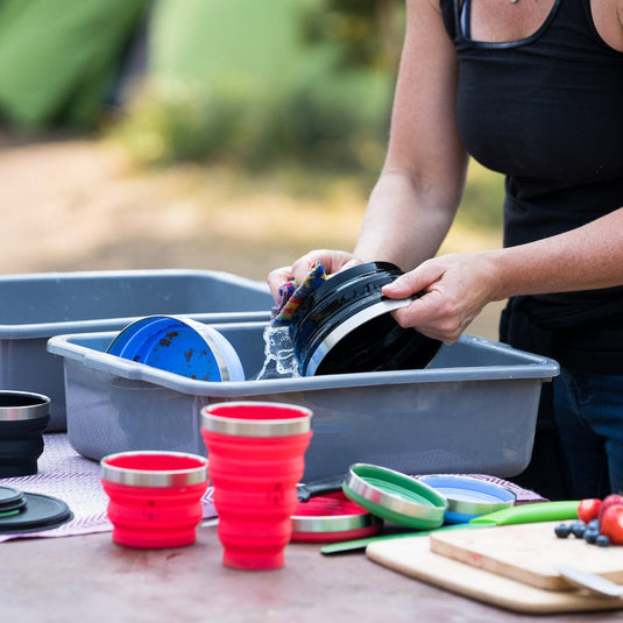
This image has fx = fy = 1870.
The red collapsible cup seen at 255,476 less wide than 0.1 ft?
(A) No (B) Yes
(A)
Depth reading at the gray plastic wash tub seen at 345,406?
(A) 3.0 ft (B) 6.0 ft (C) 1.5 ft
(B)
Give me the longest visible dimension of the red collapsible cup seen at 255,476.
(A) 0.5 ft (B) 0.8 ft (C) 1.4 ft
(A)
